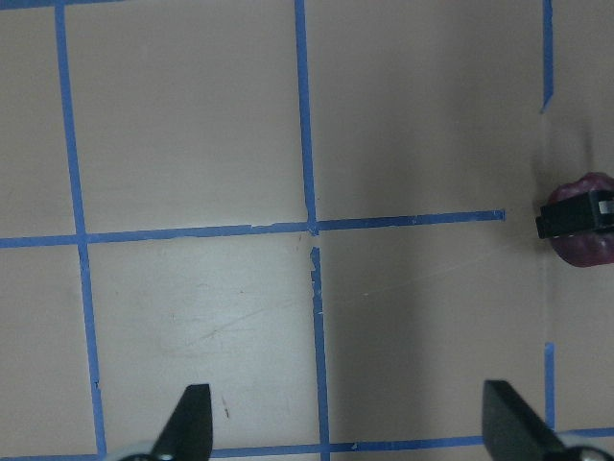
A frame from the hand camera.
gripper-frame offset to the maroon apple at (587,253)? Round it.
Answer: right 23 cm / up 1 cm / forward 24 cm
